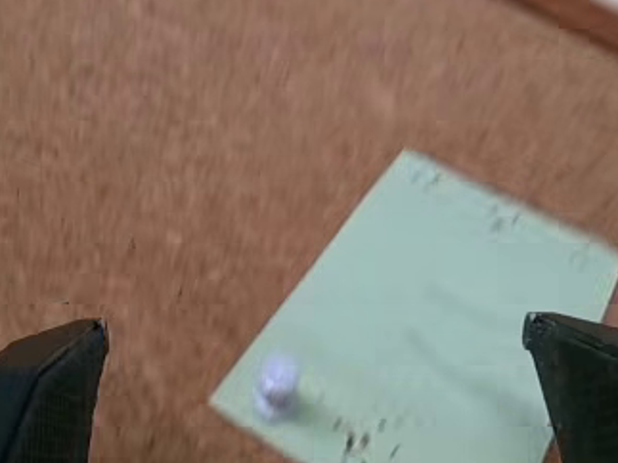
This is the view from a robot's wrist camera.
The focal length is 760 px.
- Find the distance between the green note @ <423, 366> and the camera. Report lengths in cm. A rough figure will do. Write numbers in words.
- thirteen centimetres
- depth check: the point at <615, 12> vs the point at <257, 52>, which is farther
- the point at <615, 12>
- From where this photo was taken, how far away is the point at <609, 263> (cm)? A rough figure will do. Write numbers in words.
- sixteen centimetres
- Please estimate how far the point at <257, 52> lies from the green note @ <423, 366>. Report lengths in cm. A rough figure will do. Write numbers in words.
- nine centimetres
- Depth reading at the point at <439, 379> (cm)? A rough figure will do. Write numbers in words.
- thirteen centimetres
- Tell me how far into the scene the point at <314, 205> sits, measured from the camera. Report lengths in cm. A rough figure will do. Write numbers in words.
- fifteen centimetres
